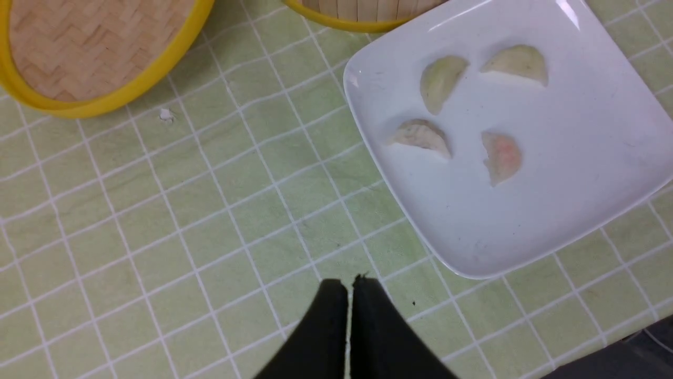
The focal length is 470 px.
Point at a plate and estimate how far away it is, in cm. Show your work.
Location: (526, 226)
Opposite edges: (390, 189), (623, 55)
Apparent size = √((623 - 390)² + (189 - 55)²) = 269 px
Real size ≈ 23.6 cm
Distance from the camera = focal length × real size / apparent size = 470 × 23.6 / 269 = 41.2 cm
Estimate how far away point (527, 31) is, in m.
0.440
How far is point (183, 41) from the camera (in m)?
0.378
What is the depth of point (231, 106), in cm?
44.4
